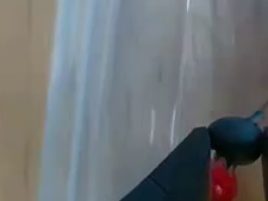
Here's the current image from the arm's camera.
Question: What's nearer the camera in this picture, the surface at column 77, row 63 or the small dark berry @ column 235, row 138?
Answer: small dark berry @ column 235, row 138

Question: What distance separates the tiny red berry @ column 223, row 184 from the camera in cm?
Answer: 14.2

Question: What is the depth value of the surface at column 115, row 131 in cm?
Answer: 16.2

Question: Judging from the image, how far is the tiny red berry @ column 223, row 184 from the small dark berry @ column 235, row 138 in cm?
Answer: 4.8

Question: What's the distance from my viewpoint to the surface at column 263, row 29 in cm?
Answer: 14.8

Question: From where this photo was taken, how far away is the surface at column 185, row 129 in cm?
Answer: 15.6

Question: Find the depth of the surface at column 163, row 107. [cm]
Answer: 15.8

